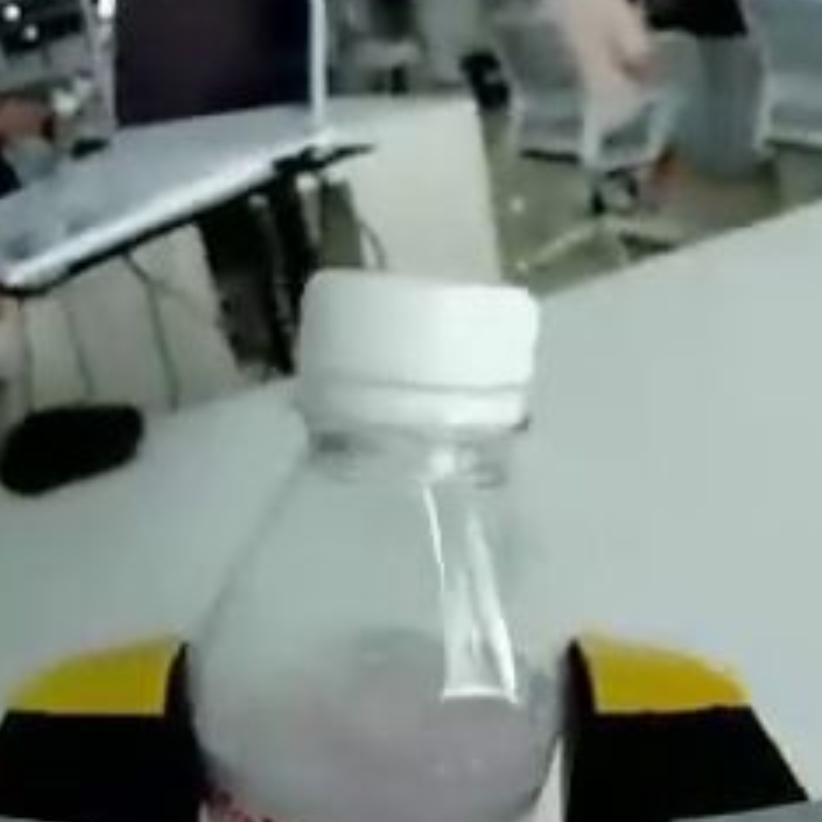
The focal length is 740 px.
What's the depth of the pale round lid in this frame? Roughly is fine. Answer: 9 centimeters
The pale round lid: how long? Roughly is fine. Answer: 3 centimeters
With the gripper opened to 4 centimeters, will the pale round lid fit between the fingers? Yes or no? Answer: Yes
